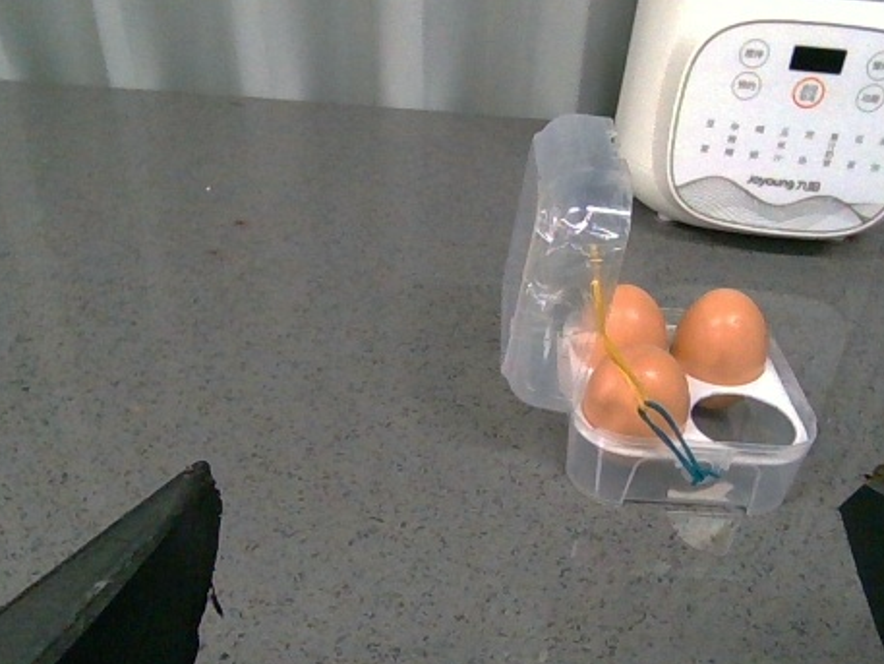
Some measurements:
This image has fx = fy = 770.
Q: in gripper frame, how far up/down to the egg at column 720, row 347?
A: 10.6 centimeters down.
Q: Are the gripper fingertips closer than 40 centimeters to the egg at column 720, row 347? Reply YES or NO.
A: YES.
